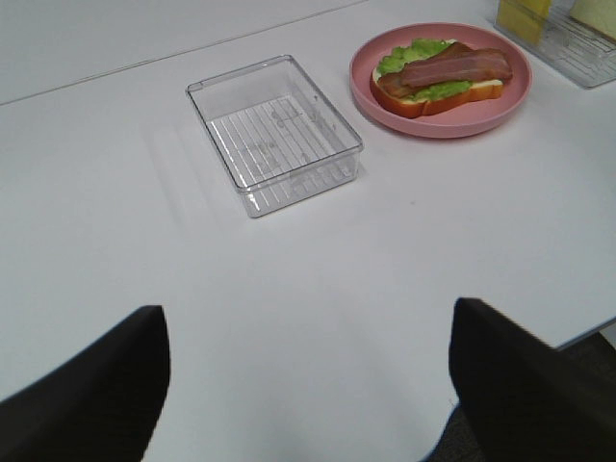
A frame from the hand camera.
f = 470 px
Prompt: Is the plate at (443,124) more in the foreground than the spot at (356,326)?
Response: No.

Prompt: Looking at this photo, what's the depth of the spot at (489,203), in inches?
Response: 18.4 in.

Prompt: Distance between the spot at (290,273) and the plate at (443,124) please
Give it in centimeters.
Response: 23.3 cm.

